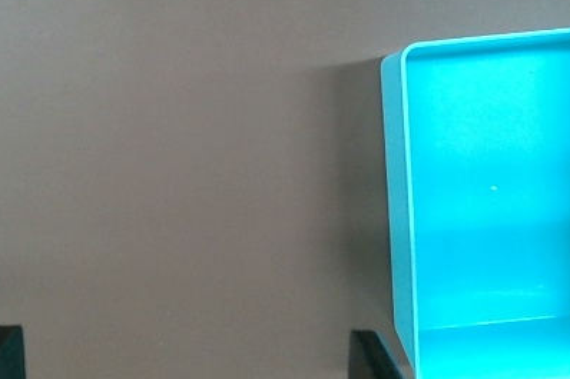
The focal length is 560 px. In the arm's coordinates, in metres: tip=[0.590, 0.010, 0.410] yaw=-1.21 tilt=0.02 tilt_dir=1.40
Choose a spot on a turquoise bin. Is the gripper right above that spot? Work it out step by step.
Turquoise bin: at (397, 196)
Going straight down, the gripper lands at: (219, 155)
Offset right in the image ≈ 0.174 m
Offset up in the image ≈ -0.038 m
Image right, in the arm's axes = (cos(yaw), sin(yaw)) = (cos(-1.21), sin(-1.21)) = (0.353, -0.936)
Image up, in the arm's axes = (-sin(yaw), cos(yaw)) = (0.936, 0.353)
Move = offset right · image right + offset up · image up = 0.174 · (0.353, -0.936) + (-0.038) · (0.936, 0.353) = (0.026, -0.176) m
Target = tip + move = (0.590, 0.010) + (0.026, -0.176) = (0.616, -0.166) m
Length of the move = √(0.026² + (-0.176)²) = 0.178 m
Lined up (within 0.02 m)? 0.178 ≥ 0.02, so no
